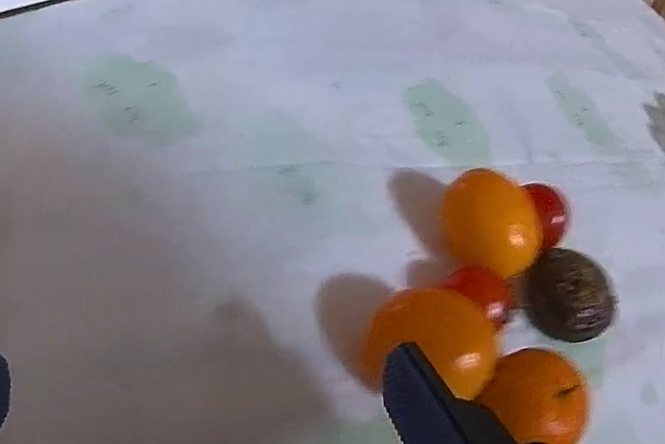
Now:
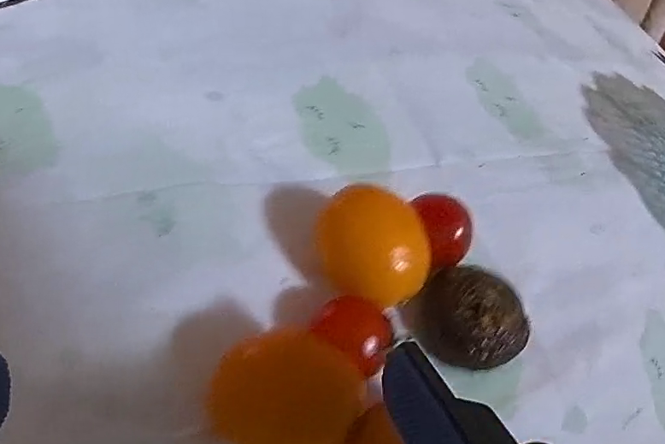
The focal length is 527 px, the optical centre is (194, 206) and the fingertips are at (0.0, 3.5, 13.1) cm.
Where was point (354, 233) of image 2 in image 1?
[479, 209]
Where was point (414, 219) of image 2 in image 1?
[527, 201]
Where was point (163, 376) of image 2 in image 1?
[313, 332]
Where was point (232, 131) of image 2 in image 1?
[356, 119]
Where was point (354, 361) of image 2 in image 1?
[485, 320]
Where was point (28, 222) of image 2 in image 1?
[175, 187]
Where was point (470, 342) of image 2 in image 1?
[571, 313]
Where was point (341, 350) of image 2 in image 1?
[475, 309]
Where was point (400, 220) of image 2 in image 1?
[515, 201]
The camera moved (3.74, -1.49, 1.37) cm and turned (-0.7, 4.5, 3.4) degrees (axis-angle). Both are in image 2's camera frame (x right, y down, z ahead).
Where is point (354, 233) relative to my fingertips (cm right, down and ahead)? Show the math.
Same point in image 1: (479, 209)
Lens distortion: too large to triangulate
Estimated depth: about 16.2 cm
Right of the camera: about 5.1 cm
Down from the camera: about 0.8 cm
From the fingertips = (right, down, depth) - fingertips = (5.1, 0.8, 16.2) - (0.0, 3.5, 13.1) = (5.1, -2.7, 3.1) cm
Between the fingers? no
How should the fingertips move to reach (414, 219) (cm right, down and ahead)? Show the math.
Same point in image 1: (527, 201)
Lens distortion: too large to triangulate
Estimated depth: about 16.4 cm
Right of the camera: about 7.3 cm
Down from the camera: about 0.4 cm
From the fingertips = (right, down, depth) - fingertips = (7.3, 0.4, 16.4) - (0.0, 3.5, 13.1) = (7.3, -3.1, 3.3) cm
Between the fingers? no
